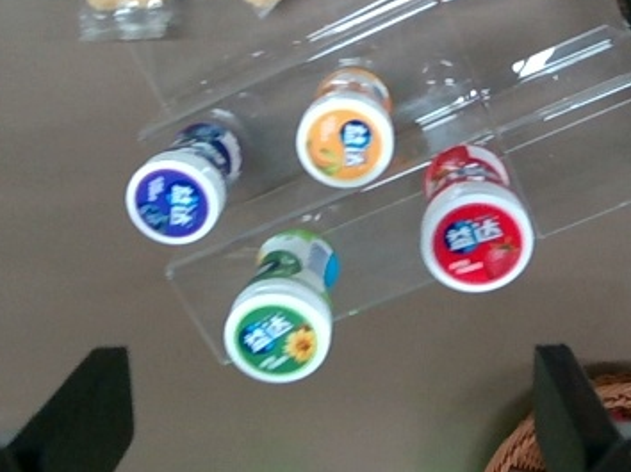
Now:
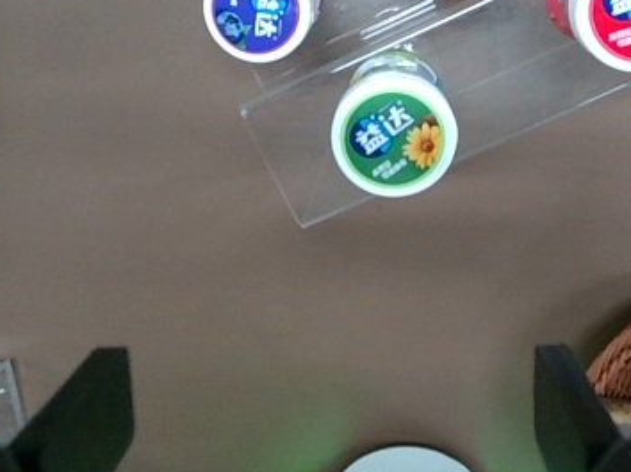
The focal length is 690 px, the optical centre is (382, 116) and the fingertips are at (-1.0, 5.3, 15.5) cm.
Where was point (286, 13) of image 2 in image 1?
[198, 205]
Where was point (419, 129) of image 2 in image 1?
[297, 333]
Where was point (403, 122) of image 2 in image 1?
[283, 328]
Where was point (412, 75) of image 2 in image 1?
[292, 287]
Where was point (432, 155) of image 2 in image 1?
[309, 352]
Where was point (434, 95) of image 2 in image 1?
[309, 305]
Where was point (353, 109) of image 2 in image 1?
[242, 317]
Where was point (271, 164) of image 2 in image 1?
[195, 314]
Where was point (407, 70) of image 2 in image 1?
[290, 277]
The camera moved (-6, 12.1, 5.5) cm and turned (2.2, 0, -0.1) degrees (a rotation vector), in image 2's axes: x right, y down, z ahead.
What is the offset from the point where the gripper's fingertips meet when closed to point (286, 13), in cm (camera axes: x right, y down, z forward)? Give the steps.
Same point in image 1: (198, 205)
Lens distortion: small
With the camera's turn undone = (198, 205) rotated by (-2.2, 0, 0.1) degrees = (197, 232)
Shift in y = 232 − 13 = 219 px
Pixels from centre = 232 − 116 = 116 px
Depth = (focal length × move down − pixels from centre × move ahead) / shift = (690 × 12.1 − 116 × 5.5) / 219 = (8349 − 638) / 219 = 7711 / 219 = 35.2 cm
Right of the camera = (x − centre x) × depth / focal length = (286 − 382) × 35.2 / 690 = -4.9 cm
Down from the camera = (y − centre y) × depth / focal length = (13 − 116) × 35.2 / 690 = -5.3 cm
From the fingertips = (right, down, depth) − fingertips = (-4.9, -5.3, 35.2) − (-1.0, 5.3, 15.5) = (-3.9, -10.6, 19.7) cm
If I closed now, would that point be between the fingertips? no
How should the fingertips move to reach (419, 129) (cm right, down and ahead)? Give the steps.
Same point in image 1: (297, 333)
Lens distortion: small
With the camera's turn undone = (297, 333) rotated by (-2.2, 0, 0.1) degrees = (295, 362)
Shift in y = 362 − 129 = 233 px
Pixels from centre = 362 − 116 = 246 px
Depth = (focal length × move down − pixels from centre × move ahead) / shift = (690 × 12.1 − 246 × 5.5) / 233 = (8349 − 1353) / 233 = 6996 / 233 = 30.0 cm
Right of the camera = (x − centre x) × depth / focal length = (419 − 382) × 30.0 / 690 = 1.6 cm
Down from the camera = (y − centre y) × depth / focal length = (129 − 116) × 30.0 / 690 = 0.6 cm
From the fingertips = (right, down, depth) − fingertips = (1.6, 0.6, 30.0) − (-1.0, 5.3, 15.5) = (2.6, -4.7, 14.5) cm
If I closed now, would that point be between the fingertips? no
